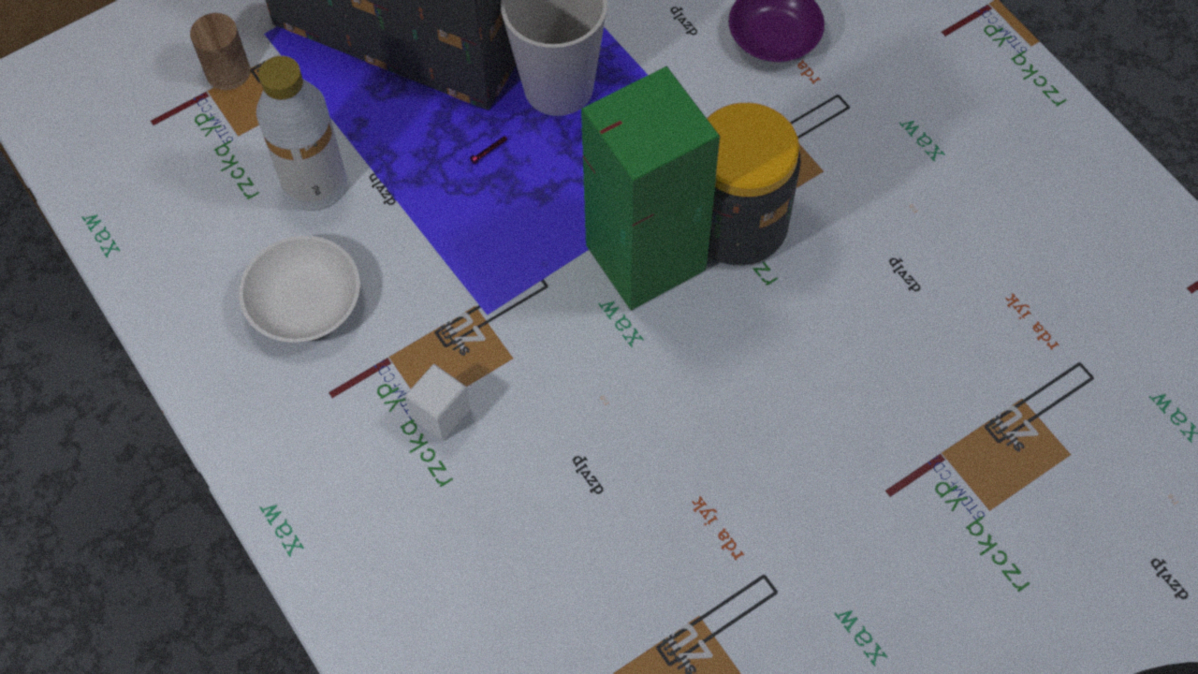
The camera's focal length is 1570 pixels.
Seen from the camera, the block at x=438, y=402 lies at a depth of 4 feet.
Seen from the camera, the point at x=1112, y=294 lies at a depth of 4 feet.
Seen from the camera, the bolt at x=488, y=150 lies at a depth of 4 feet.
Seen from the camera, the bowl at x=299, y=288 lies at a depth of 4 feet.
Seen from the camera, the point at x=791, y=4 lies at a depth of 4 feet.
